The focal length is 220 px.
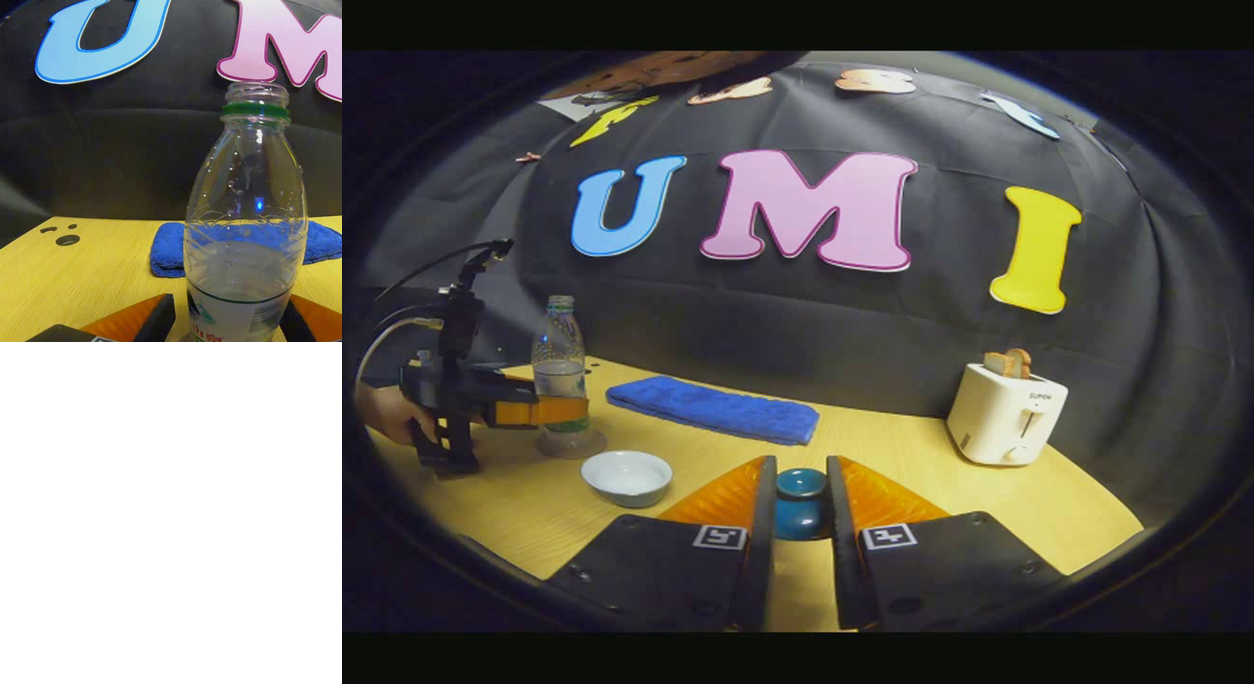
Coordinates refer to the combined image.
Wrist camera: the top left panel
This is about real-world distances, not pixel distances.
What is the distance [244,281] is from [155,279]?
216 millimetres

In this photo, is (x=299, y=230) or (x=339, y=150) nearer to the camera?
(x=299, y=230)

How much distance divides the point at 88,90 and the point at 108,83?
0.141 feet

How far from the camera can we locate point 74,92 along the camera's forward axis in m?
0.366

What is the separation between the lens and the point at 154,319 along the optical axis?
100mm

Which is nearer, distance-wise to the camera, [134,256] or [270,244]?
[270,244]

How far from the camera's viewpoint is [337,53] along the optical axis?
290mm

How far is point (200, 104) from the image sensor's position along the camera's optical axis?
357 mm

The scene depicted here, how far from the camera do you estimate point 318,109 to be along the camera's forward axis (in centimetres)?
33.6

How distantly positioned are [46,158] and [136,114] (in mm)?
235

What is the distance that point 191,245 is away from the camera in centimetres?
9.7

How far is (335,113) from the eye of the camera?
13.18 inches

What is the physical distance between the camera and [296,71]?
0.317 meters

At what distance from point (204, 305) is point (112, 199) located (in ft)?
1.239

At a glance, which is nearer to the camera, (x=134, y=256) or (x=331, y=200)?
(x=134, y=256)

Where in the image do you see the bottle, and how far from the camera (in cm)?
(242, 249), 8.1 cm

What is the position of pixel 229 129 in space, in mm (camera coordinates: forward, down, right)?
(98, -23, 27)

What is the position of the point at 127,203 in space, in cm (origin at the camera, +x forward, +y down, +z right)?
(43.9, 7.4, -9.4)
